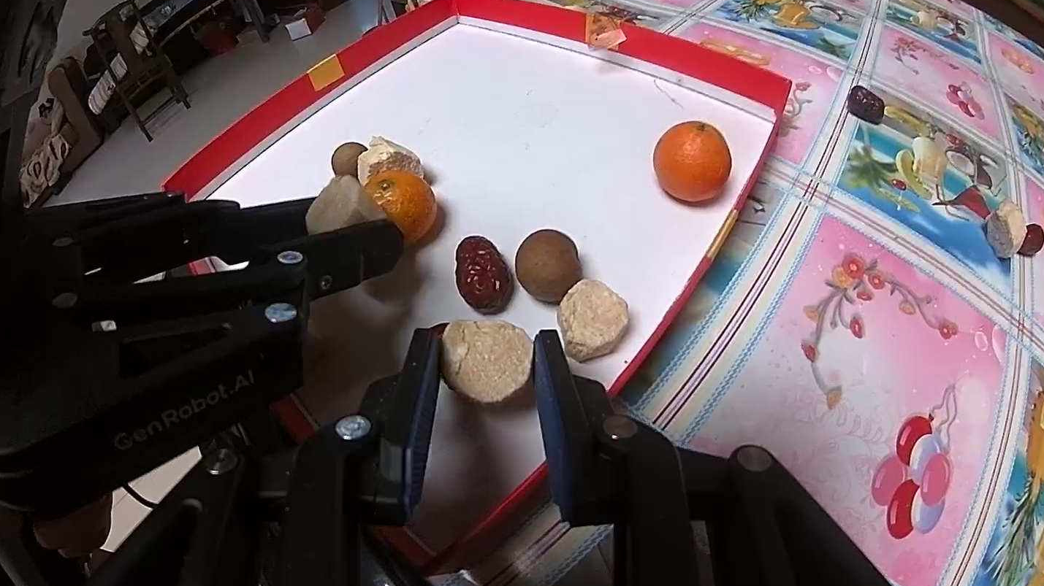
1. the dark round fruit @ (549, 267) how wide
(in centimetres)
~2.3 centimetres.
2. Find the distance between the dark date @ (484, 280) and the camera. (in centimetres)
~15.4 centimetres.
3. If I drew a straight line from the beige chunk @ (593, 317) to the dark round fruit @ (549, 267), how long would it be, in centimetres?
~2.2 centimetres.
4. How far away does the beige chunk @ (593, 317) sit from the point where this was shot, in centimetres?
~13.7 centimetres.
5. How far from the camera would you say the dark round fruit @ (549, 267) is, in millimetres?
~147 millimetres.
